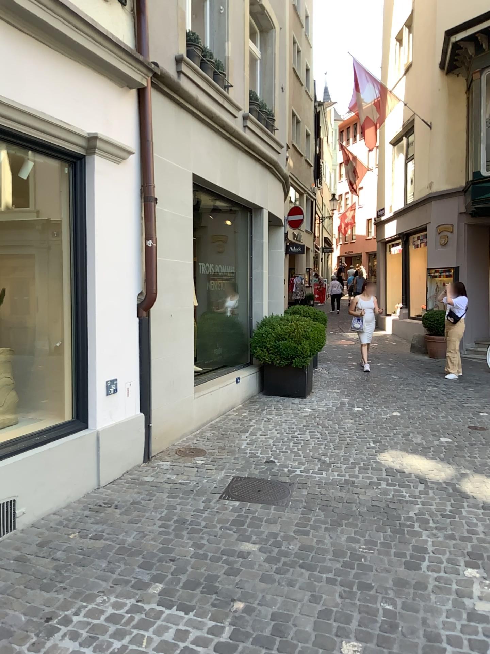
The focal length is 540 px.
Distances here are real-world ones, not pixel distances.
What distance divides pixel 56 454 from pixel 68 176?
205 cm

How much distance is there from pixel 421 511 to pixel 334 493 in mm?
636

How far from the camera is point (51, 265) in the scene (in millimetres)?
4586

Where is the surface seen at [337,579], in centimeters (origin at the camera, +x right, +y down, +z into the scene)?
(49, 137, 292)

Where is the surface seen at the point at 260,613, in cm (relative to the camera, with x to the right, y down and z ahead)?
(7, 138, 261)

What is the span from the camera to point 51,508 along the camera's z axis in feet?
12.0

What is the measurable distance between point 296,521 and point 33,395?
8.21 feet

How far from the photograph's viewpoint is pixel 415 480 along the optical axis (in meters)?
4.41

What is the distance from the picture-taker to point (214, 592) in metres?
2.77

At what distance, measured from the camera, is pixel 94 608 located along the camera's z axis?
262 centimetres

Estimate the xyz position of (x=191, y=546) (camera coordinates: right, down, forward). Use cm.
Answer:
(-32, 132, 323)

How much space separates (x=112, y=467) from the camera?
4324 millimetres

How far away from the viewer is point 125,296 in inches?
178

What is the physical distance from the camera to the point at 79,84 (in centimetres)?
383

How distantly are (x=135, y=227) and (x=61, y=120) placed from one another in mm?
1187

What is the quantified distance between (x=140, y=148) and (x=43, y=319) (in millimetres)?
1664

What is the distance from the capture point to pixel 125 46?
163 inches

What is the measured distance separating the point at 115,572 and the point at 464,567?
195 centimetres
